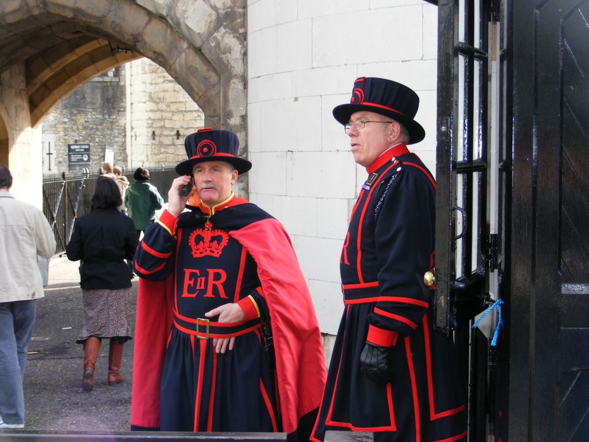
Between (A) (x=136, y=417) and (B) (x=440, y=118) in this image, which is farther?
(A) (x=136, y=417)

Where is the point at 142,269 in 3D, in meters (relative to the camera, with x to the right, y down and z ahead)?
(-0.68, 0.22, 3.40)

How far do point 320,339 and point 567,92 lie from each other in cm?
186

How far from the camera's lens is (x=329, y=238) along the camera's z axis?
575 cm

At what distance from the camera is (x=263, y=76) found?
6.42 meters

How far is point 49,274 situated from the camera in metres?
11.5

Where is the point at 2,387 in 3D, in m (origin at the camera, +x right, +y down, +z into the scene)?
(-1.81, 1.03, 4.70)

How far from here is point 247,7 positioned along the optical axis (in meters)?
6.82

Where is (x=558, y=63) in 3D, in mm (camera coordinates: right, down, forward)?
(727, -433, 2094)

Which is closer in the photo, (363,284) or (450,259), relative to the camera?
(450,259)

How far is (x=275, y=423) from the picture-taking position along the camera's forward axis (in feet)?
11.2

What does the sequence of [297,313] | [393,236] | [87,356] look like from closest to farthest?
[393,236] → [297,313] → [87,356]

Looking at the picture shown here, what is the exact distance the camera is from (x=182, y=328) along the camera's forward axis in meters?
3.42

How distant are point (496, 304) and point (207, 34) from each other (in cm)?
533

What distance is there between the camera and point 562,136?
6.93 ft

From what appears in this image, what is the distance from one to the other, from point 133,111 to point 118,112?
908 cm

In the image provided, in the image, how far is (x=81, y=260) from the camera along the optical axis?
5992 millimetres

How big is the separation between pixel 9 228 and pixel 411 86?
2.85 metres

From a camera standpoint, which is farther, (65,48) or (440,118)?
(65,48)

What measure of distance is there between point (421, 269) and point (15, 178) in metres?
9.07

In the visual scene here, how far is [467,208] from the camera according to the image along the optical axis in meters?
2.61

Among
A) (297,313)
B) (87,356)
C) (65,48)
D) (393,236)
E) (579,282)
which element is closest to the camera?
(579,282)

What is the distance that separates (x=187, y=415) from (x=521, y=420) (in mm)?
1692
